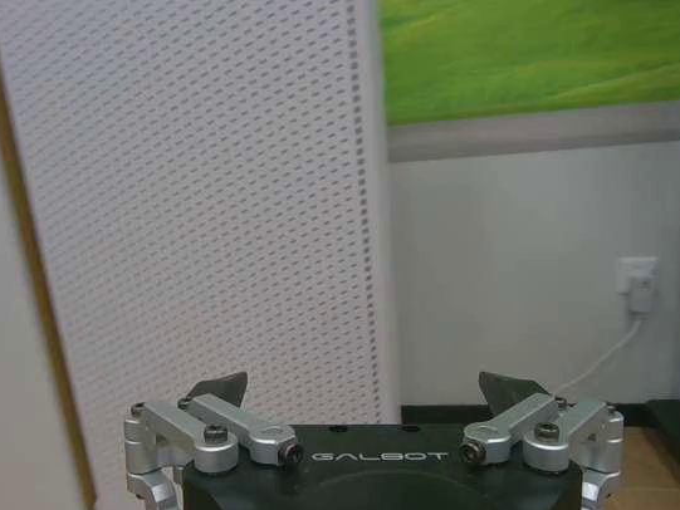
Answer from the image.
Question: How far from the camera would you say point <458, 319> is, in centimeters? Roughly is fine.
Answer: About 123 cm.

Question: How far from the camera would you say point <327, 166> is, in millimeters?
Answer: It's 695 mm away.

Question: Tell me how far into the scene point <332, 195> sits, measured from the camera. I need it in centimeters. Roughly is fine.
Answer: It's roughly 70 cm from the lens.

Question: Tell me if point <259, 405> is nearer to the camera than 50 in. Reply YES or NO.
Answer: YES

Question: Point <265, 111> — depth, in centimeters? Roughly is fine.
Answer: About 69 cm from the camera.

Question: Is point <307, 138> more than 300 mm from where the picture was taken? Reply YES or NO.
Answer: YES

